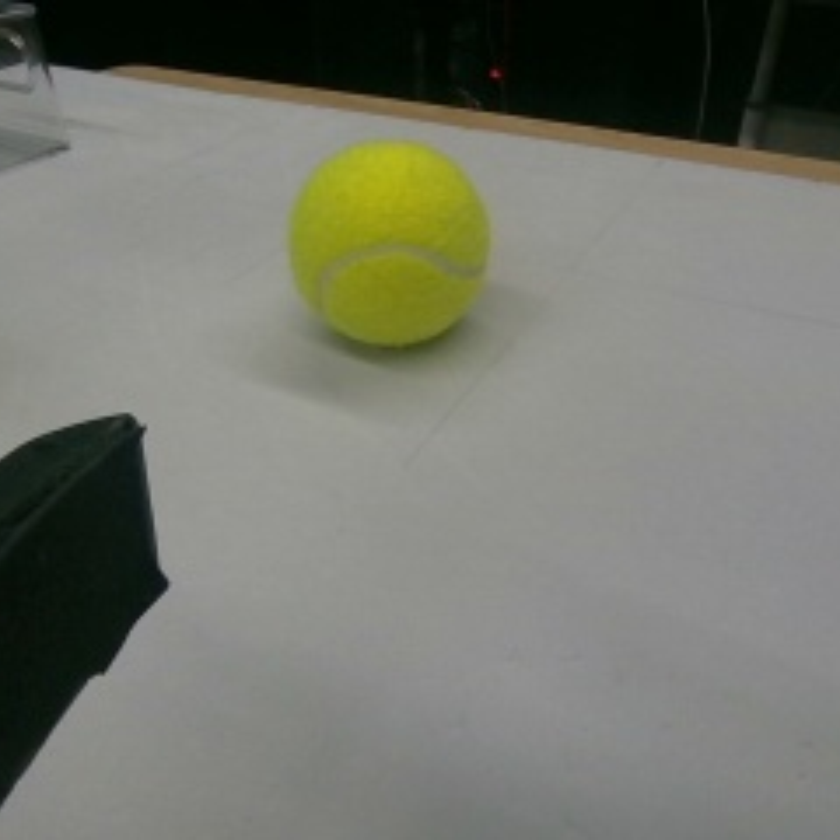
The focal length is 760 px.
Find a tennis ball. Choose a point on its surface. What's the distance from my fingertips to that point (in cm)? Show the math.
Where the fingertips would meet: at (520, 478), depth ≈ 11.2 cm
Tennis ball: at (386, 243), depth ≈ 22.3 cm
Forward = object depth − fingertip depth = 22.3 − 11.2 = 11.1 cm
Right of the fingertips ≈ -3.0 cm
Down from the fingertips ≈ -6.1 cm
Straight-line distance = √(forward² + right² + down²) = √(11.1² + (-3.0)² + (-6.1)²) = 13.0 cm
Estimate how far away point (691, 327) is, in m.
0.28
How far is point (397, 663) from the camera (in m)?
0.16
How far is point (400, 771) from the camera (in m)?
0.14
